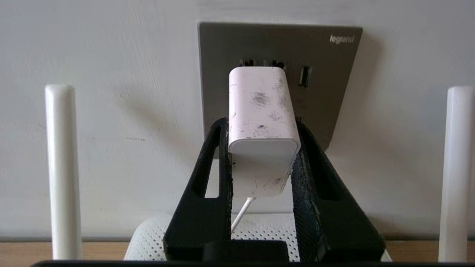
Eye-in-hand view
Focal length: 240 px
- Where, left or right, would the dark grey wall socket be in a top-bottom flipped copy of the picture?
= right
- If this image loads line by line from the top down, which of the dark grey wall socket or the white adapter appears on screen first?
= the dark grey wall socket
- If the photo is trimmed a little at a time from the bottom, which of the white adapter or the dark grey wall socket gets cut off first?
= the white adapter
